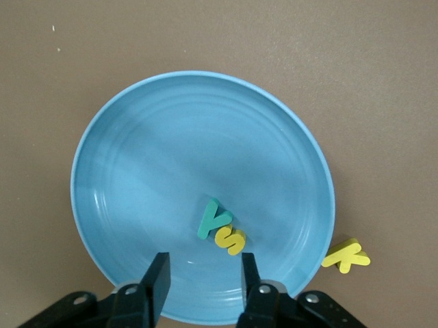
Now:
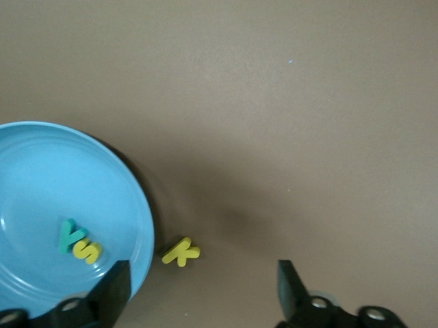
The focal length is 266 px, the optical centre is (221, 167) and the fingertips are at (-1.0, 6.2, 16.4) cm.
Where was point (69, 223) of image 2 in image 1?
[215, 204]
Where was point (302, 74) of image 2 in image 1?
out of view
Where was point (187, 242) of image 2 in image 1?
[358, 245]
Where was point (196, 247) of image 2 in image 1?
[365, 253]
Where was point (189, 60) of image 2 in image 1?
out of view
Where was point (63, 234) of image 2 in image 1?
[206, 216]
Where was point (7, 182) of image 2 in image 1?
[150, 145]
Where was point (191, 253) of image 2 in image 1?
[359, 259]
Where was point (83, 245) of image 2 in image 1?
[227, 232]
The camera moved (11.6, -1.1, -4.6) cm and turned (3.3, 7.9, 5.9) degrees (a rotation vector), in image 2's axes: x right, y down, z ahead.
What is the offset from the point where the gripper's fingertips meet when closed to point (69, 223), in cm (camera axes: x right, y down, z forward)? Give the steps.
In image 1: (215, 204)
Lens distortion: small
Corrected for the turn = (215, 204) rotated by (-3.3, -7.9, -5.9) degrees = (183, 223)
Shift in x = 183 − 69 = 114 px
Pixels from centre = 183 − 221 = -38 px
Depth = (focal length × move right − pixels from centre × move ahead) / shift = (266 × 11.6 − (-38) × (-4.6)) / 114 = (3085.6 − 174.8) / 114 = 2910.8 / 114 = 25.5 cm
Right of the camera ≈ -14.7 cm
Down from the camera ≈ 5.5 cm
From the fingertips = (right, down, depth) − fingertips = (-14.7, 5.5, 25.5) − (-1.0, 6.2, 16.4) = (-13.7, -0.7, 9.1) cm
Between the fingers? no
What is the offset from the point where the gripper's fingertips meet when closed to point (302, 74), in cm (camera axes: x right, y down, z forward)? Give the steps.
In image 1: out of view, so can't triangulate
Depth by eye ≈ 23.5 cm
Right of the camera = (x − centre x) × depth / focal length = (302 − 221) × 23.5 / 266 = 7.2 cm
Down from the camera = (y − centre y) × depth / focal length = (74 − 167) × 23.5 / 266 = -8.2 cm
From the fingertips = (right, down, depth) − fingertips = (7.2, -8.2, 23.5) − (-1.0, 6.2, 16.4) = (8.2, -14.4, 7.1) cm
Between the fingers? no
